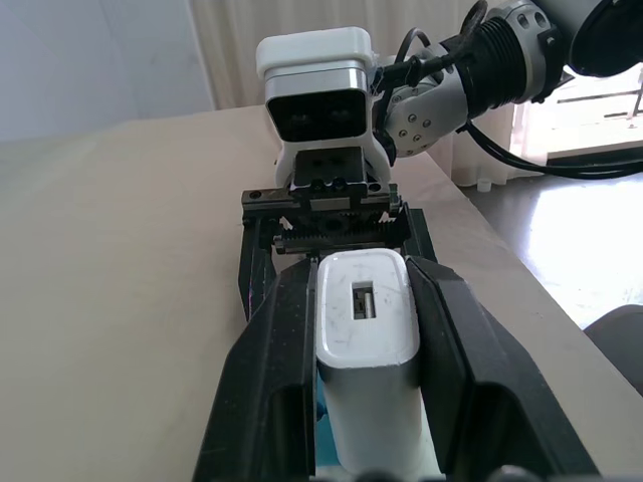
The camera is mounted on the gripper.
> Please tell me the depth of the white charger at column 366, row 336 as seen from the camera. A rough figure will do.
3in
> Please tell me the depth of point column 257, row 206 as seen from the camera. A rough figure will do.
7in
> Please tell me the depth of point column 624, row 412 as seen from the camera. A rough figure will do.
5in
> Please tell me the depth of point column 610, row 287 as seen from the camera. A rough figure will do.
46in
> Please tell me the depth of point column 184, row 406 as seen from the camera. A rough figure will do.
6in
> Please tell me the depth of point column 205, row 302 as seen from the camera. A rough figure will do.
8in
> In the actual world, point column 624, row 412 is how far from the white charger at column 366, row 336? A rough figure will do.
5in
